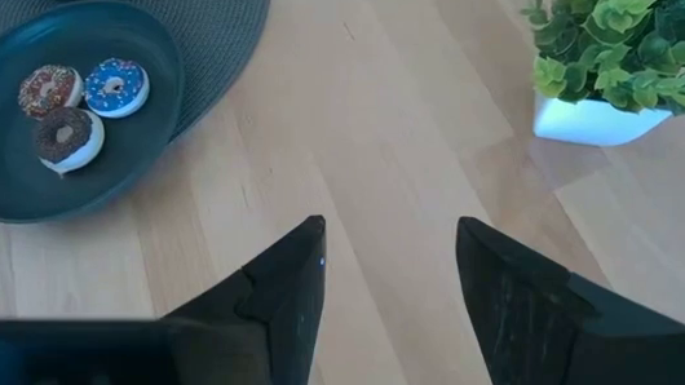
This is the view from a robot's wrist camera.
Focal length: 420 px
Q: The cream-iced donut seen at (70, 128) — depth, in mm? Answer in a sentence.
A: Looking through the camera, the cream-iced donut seen at (70, 128) is about 307 millimeters away.
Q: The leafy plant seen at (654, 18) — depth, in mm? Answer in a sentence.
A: Looking through the camera, the leafy plant seen at (654, 18) is about 182 millimeters away.
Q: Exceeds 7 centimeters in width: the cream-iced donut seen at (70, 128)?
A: no
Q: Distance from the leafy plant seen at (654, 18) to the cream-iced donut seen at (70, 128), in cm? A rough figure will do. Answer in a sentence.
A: distance from the cream-iced donut seen at (70, 128) to the leafy plant seen at (654, 18) is roughly 36 centimeters
